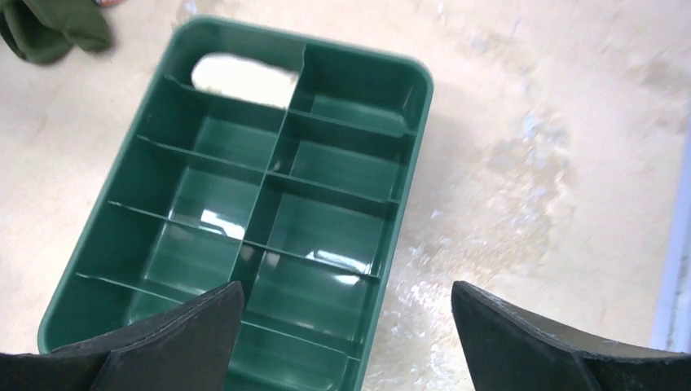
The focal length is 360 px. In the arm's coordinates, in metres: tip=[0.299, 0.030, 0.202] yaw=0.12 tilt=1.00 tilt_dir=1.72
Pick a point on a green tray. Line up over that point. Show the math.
Green tray: pixel (286, 191)
Where the gripper would land: (357, 292)
Error right in the image ~ -0.069 m
Error up in the image ~ 0.097 m
Image right, in the arm's axes = (cos(yaw), sin(yaw)) = (cos(0.12), sin(0.12)) = (0.993, 0.120)
Image up, in the arm's axes = (-sin(yaw), cos(yaw)) = (-0.120, 0.993)
Move = error right * image right + error up * image up = -0.069 * (0.993, 0.120) + 0.097 * (-0.120, 0.993) = (-0.080, 0.088) m
New position = tip + move = (0.299, 0.030) + (-0.080, 0.088) = (0.219, 0.118) m
Distance to move = sqrt((-0.080)**2 + 0.088**2) = 0.119 m
Lined up to begin with (within 0.02 m)? 0.119 >= 0.02, so no
